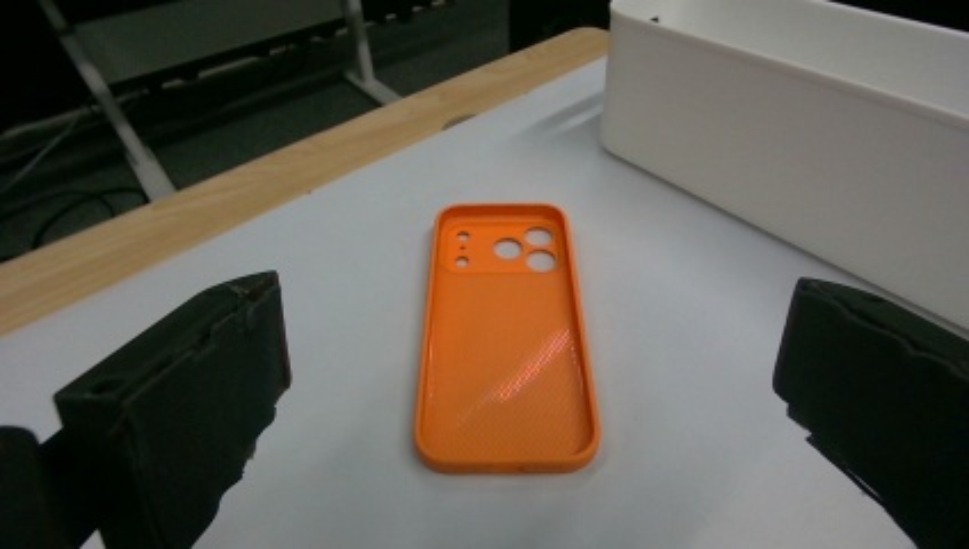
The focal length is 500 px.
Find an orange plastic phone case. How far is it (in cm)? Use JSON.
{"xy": [506, 417], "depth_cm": 21.1}
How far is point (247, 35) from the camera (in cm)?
145.0
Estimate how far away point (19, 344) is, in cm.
24.6
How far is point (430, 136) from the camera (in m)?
0.41
